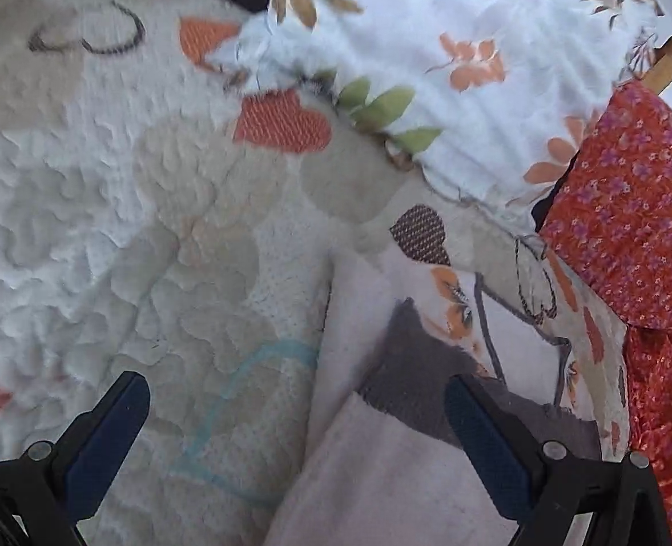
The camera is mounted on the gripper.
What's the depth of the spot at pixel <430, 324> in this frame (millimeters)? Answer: 257 millimeters
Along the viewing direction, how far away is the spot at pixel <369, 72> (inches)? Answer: 11.3 inches
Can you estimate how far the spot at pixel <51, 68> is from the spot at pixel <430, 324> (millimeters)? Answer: 347 millimeters
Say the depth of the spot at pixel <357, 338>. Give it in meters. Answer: 0.197 meters
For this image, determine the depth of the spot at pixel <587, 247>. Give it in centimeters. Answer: 49.8 centimeters
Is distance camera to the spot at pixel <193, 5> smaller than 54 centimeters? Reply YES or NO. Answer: YES
